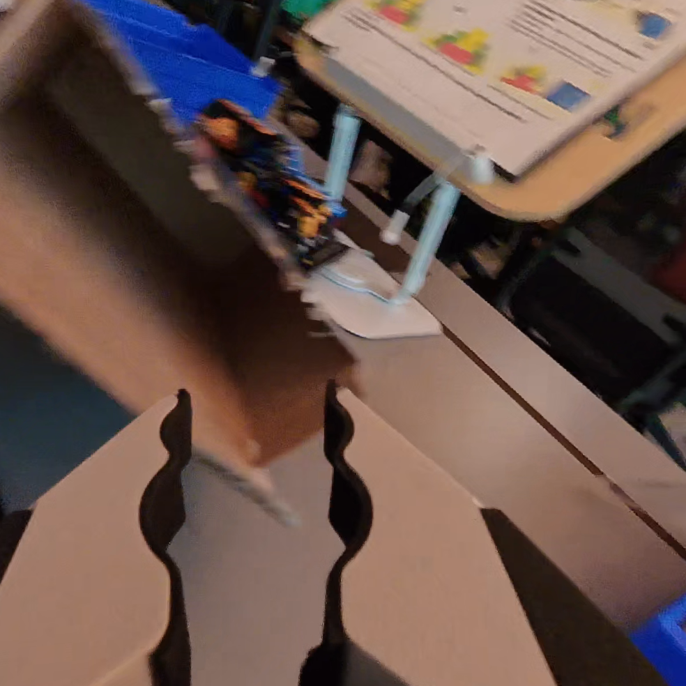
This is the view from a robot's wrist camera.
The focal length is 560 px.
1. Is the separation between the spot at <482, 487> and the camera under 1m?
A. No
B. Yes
B
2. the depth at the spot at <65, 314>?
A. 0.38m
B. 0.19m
B
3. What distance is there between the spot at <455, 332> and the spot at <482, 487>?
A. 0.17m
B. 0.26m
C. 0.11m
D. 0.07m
B
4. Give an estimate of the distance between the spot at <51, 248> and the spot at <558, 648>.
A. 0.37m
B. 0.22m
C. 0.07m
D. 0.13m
B
